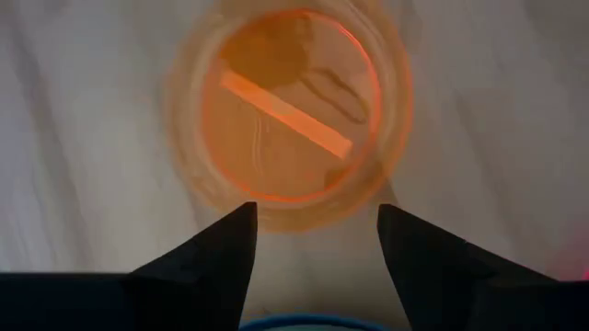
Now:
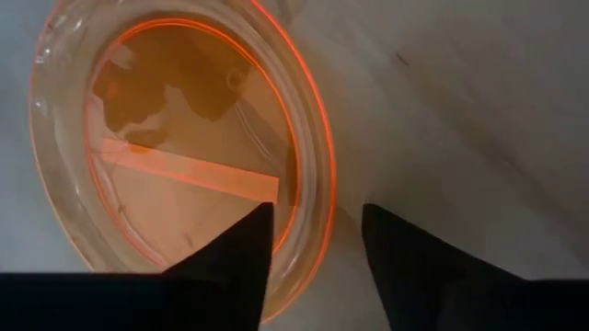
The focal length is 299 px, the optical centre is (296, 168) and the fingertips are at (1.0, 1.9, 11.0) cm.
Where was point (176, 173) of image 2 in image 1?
[276, 112]
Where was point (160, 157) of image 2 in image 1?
[266, 97]
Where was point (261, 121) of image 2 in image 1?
[358, 104]
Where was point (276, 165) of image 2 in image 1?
[355, 135]
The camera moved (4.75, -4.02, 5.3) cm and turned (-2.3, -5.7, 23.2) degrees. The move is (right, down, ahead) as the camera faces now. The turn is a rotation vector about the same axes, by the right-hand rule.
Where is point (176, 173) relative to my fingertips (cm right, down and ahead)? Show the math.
Match in image 1: (276, 112)
Lens distortion: small
With the camera's turn undone = (276, 112) rotated by (2.3, 5.7, -23.2) degrees = (282, 107)
Shift in x = 282 − 176 = 106 px
Pixels from centre = 282 − 296 = -14 px
Depth = (focal length × move right − pixels from centre × move ahead) / shift = (299 × 4.75 − (-14) × 5.3) / 106 = (1420.25 − (-74.2)) / 106 = 1494.45 / 106 = 14.1 cm
Right of the camera = (x − centre x) × depth / focal length = (176 − 296) × 14.1 / 299 = -5.7 cm
Down from the camera = (y − centre y) × depth / focal length = (173 − 168) × 14.1 / 299 = 0.2 cm
Offset = (right, down, depth) − fingertips = (-5.7, 0.2, 14.1) − (1.0, 1.9, 11.0) = (-6.7, -1.7, 3.1) cm
Between the fingers? no
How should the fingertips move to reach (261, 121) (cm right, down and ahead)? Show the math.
Match in image 1: (358, 104)
Lens distortion: small
With the camera's turn undone = (358, 104) rotated by (2.3, 5.7, -23.2) degrees = (356, 64)
Shift in x = 356 − 261 = 95 px
Pixels from centre = 356 − 296 = 60 px
Depth = (focal length × move right − pixels from centre × move ahead) / shift = (299 × 4.75 − 60 × 5.3) / 95 = (1420.25 − 318) / 95 = 1102.25 / 95 = 11.6 cm
Right of the camera = (x − centre x) × depth / focal length = (261 − 296) × 11.6 / 299 = -1.4 cm
Down from the camera = (y − centre y) × depth / focal length = (121 − 168) × 11.6 / 299 = -1.8 cm
Offset = (right, down, depth) − fingertips = (-1.4, -1.8, 11.6) − (1.0, 1.9, 11.0) = (-2.4, -3.7, 0.6) cm
Between the fingers? no
